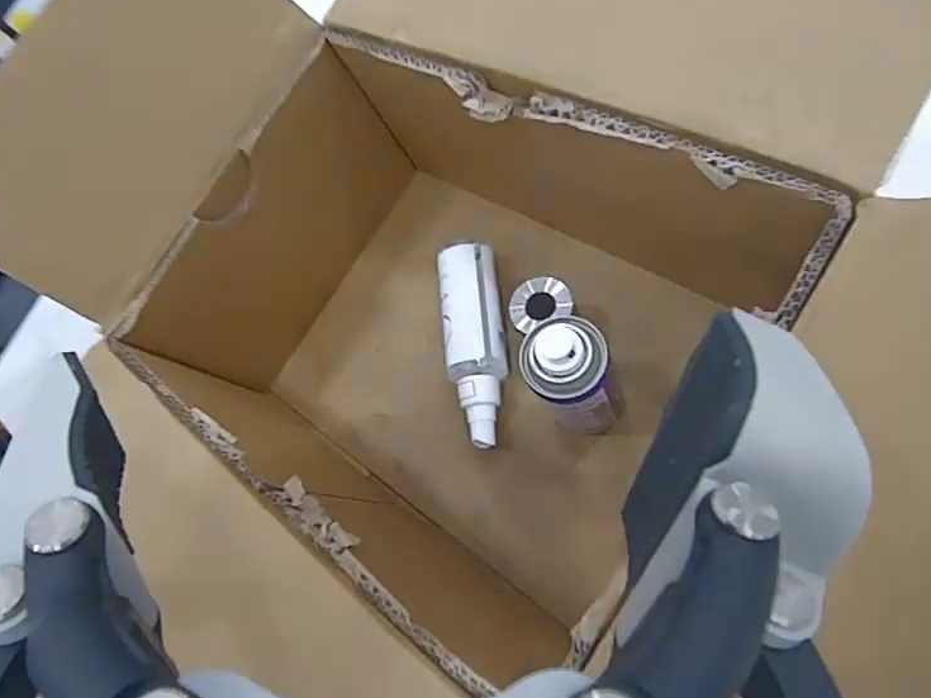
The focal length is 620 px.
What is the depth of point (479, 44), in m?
0.32
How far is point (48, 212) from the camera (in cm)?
32.9
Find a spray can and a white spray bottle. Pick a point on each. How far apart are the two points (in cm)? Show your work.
Spray can: pixel (565, 354), depth ≈ 30.1 cm
White spray bottle: pixel (469, 293), depth ≈ 40.3 cm
Offset across the image ≈ 4.8 cm
Depth offset = 40.3 − 30.1 = 10.2 cm
Distance = √(offset across the image² + depth offset²) = √(4.8² + 10.2²) = 11.3 cm
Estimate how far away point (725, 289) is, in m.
0.35
